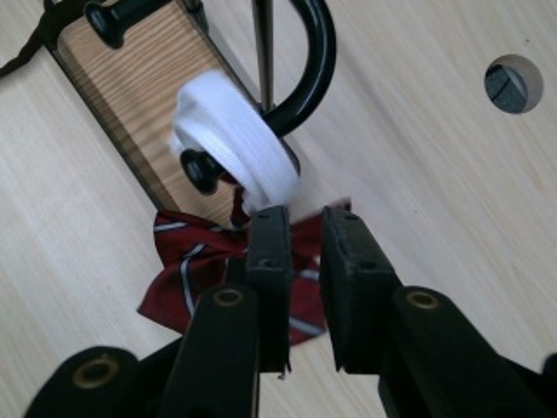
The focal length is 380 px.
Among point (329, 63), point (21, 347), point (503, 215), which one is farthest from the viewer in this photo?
point (503, 215)

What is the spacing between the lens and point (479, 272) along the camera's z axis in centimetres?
29.8

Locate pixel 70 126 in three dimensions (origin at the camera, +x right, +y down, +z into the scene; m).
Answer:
(-0.157, -0.063, 0.279)

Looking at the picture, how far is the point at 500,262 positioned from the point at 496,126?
10.8cm

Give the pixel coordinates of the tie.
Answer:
(188,267)

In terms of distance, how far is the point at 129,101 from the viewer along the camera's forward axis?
275mm

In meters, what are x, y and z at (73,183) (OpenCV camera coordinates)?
(-0.153, -0.019, 0.277)

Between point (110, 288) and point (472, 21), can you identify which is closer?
point (110, 288)

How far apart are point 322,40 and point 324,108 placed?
0.202m

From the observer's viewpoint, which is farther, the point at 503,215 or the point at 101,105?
the point at 503,215

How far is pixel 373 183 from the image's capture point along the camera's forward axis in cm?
29.6

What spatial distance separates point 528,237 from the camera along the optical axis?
0.303 meters

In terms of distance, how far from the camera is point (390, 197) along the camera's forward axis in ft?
0.971

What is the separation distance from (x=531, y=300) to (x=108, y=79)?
36.5 centimetres

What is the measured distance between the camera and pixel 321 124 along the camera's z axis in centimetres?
29.6

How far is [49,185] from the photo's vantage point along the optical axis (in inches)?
10.84

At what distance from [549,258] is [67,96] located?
395 mm

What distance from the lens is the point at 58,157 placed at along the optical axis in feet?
0.909
